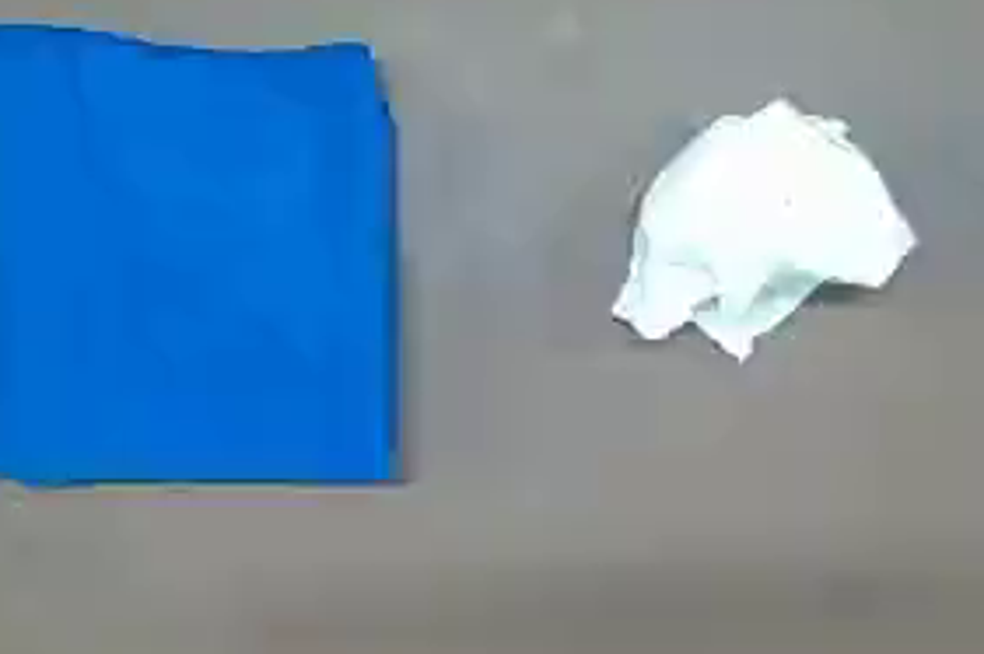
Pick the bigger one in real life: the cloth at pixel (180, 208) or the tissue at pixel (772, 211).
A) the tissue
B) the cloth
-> B
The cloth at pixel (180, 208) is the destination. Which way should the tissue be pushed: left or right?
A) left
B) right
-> A
